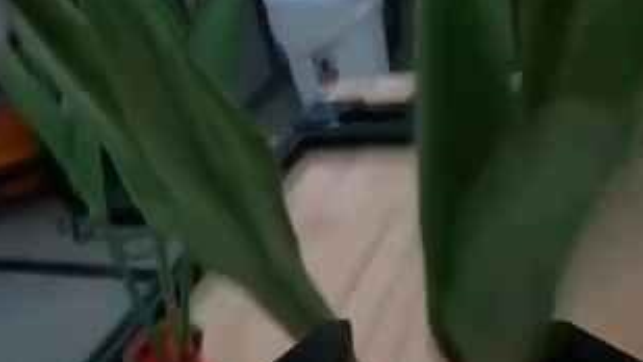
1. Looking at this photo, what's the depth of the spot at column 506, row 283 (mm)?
95
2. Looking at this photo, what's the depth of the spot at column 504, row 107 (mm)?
94
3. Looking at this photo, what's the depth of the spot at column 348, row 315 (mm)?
463
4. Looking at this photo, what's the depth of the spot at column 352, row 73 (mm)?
2526
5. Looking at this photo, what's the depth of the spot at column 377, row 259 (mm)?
511
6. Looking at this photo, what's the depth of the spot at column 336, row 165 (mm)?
665
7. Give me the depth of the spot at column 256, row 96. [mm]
3225
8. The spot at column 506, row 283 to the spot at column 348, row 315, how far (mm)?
377
